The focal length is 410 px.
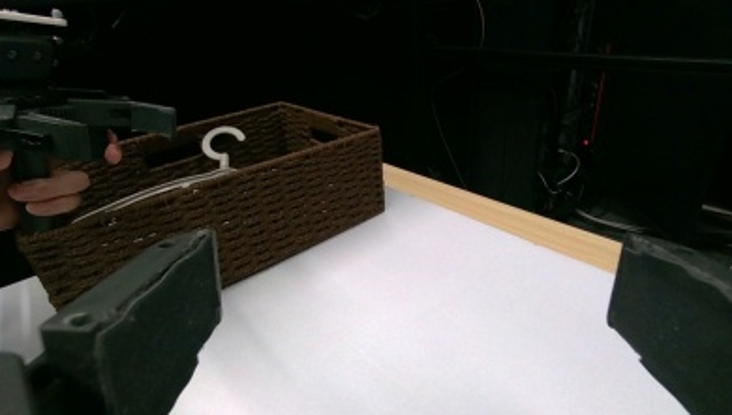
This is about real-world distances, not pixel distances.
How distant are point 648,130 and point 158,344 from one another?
163.7 centimetres

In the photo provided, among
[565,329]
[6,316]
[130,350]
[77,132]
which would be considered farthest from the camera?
[6,316]

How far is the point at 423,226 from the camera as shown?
531 mm

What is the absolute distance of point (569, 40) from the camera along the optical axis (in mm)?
1577

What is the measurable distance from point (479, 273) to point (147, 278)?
1.319 ft

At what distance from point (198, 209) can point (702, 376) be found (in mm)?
402

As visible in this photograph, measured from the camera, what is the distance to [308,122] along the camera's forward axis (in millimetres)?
658

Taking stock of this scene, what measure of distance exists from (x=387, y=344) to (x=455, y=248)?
0.535ft

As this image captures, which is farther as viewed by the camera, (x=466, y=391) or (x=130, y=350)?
(x=466, y=391)

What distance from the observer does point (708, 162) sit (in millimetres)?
1173

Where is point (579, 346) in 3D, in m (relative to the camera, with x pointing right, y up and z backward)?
(0.177, -0.116, -0.333)

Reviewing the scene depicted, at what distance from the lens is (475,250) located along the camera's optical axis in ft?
1.54

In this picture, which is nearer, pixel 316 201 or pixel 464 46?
pixel 316 201

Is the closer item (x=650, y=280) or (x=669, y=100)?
(x=650, y=280)

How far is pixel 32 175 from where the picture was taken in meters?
0.33

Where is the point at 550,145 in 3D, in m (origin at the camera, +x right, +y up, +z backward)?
(0.736, 0.246, -1.610)

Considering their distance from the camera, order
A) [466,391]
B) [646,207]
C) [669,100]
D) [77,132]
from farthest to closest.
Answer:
[646,207] > [669,100] > [466,391] > [77,132]

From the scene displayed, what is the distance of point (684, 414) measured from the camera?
0.896 feet

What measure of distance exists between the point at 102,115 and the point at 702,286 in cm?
38.8

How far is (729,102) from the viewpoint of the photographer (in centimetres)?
108.2

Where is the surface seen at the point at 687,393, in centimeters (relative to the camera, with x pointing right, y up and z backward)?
(5.8, -3.3, -7.1)

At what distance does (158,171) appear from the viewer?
610mm

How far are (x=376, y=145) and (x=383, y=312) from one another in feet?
0.74
